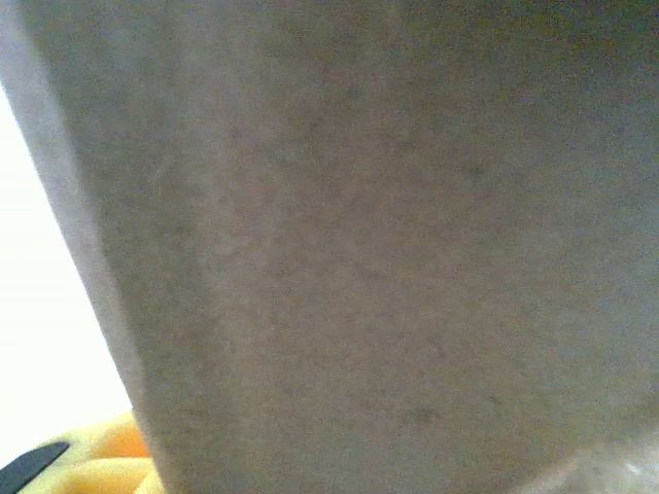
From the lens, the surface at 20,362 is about 0.556 metres away.
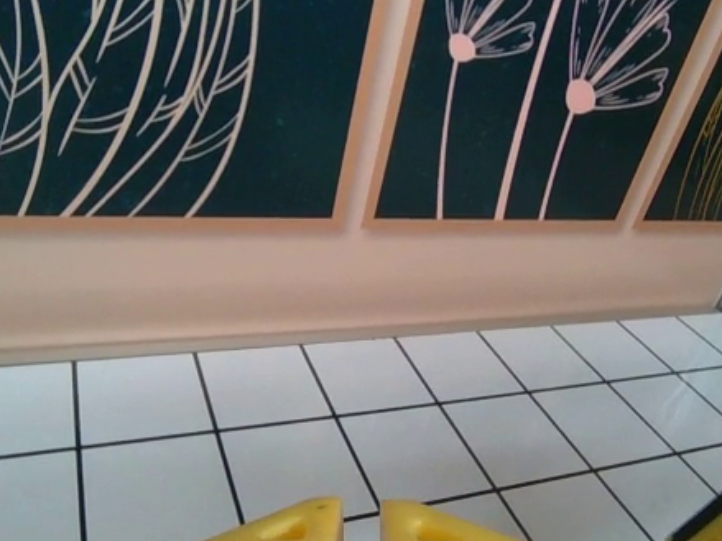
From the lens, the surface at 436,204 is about 0.643 metres away.
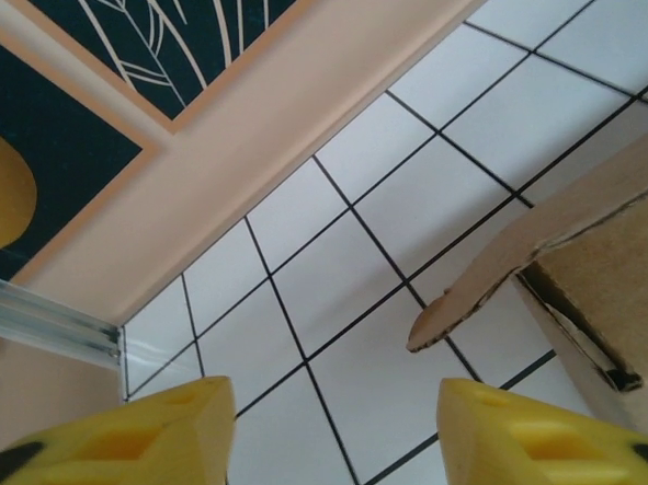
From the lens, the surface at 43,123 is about 0.390 metres away.
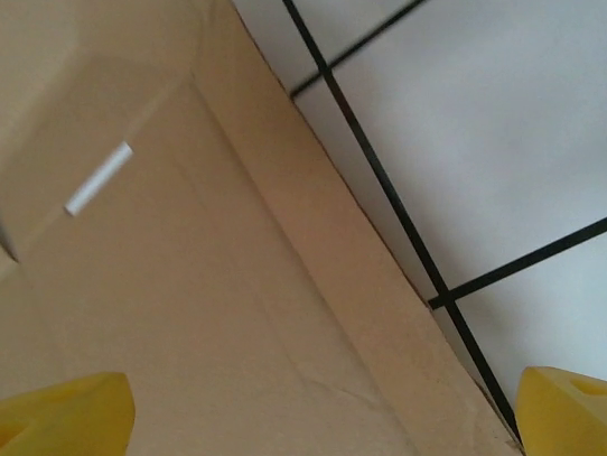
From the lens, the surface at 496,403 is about 0.149 metres away.
